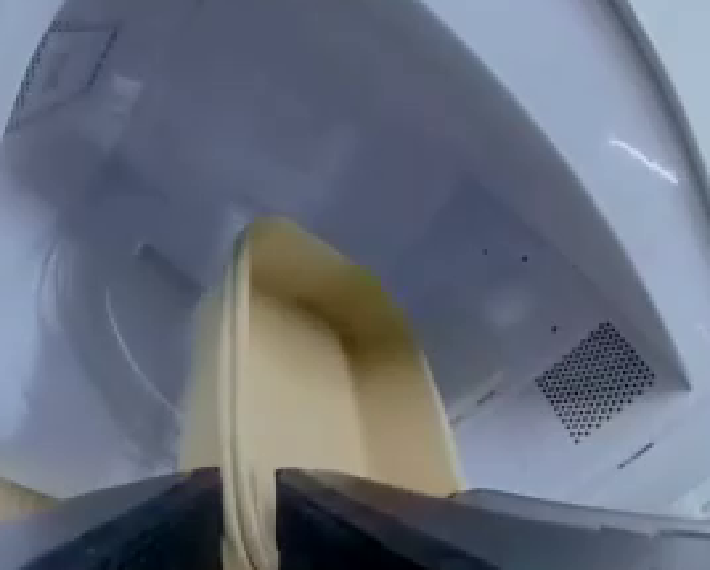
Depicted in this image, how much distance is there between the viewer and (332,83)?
31.6cm

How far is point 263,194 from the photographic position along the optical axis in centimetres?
35.6

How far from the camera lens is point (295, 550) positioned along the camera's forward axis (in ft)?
0.31

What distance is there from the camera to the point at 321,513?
0.09 meters

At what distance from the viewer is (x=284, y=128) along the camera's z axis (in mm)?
332

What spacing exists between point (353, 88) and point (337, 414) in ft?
0.87

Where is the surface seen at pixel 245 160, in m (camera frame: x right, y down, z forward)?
(-0.096, -0.113, 0.339)

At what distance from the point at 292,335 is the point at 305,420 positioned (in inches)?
1.53

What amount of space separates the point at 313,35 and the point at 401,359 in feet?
0.85

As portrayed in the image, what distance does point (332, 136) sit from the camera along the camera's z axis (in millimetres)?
339

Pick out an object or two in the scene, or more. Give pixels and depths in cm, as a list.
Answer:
- tan food container (321,383): 17.8 cm

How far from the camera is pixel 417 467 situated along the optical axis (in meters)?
0.17

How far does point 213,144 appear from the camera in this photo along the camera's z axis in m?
0.33

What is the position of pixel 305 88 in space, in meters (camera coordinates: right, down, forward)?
(-0.036, -0.167, 0.316)
